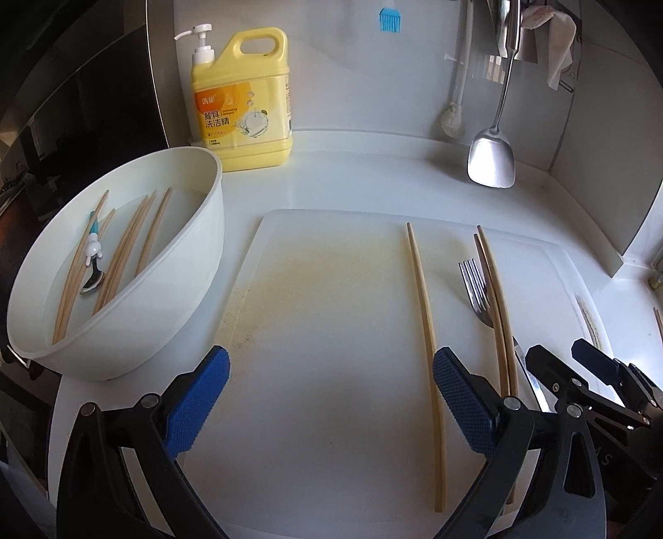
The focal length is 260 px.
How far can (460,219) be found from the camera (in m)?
0.27

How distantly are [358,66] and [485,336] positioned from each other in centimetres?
39.7

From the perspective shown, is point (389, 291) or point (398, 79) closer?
point (389, 291)

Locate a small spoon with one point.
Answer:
(96, 273)

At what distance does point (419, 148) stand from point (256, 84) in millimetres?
281

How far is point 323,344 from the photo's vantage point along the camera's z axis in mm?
161

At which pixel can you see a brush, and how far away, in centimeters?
(451, 116), 32.4 centimeters

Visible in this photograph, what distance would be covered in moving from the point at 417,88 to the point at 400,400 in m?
0.43

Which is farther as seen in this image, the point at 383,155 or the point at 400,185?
the point at 383,155

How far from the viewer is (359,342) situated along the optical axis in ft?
0.53

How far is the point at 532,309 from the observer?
0.18 metres

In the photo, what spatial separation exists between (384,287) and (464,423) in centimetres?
12.9

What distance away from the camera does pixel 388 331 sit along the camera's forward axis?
0.548 feet

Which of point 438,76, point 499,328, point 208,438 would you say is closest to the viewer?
point 208,438

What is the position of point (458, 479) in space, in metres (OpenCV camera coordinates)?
(0.074, 0.118, 0.099)

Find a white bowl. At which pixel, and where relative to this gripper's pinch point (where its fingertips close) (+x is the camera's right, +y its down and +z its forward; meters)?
[173, 315], offset (-0.109, -0.008, 0.020)

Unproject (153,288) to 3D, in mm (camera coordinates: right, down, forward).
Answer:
(-103, 7, 121)

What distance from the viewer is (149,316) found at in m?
0.13

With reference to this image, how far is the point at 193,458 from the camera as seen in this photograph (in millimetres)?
108

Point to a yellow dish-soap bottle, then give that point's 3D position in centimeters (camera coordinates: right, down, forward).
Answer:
(242, 107), at (-11.9, -22.6, 26.9)

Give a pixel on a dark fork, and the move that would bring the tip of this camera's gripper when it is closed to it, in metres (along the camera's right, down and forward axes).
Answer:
(476,290), offset (0.116, -0.024, 0.049)

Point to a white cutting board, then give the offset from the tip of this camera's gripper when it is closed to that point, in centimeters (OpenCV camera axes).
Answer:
[332, 323], offset (0.1, -0.4, 4.1)

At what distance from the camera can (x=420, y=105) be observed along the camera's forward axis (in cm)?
33.0
